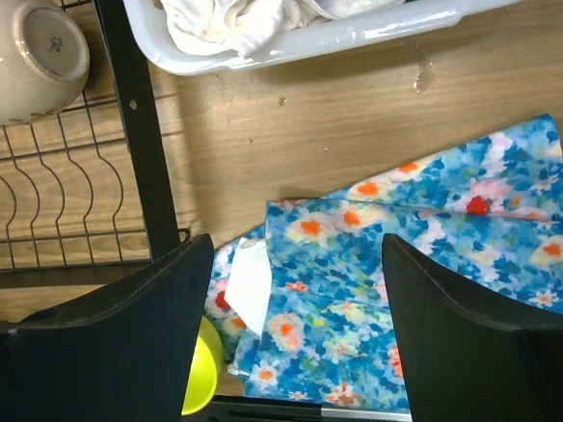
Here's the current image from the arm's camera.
How much do the fingers need to go left or right to get in line with the floral cloth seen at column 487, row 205?
Answer:
158 millimeters to the right
What's the distance from my viewpoint to the floral cloth?
Answer:
About 322 millimeters
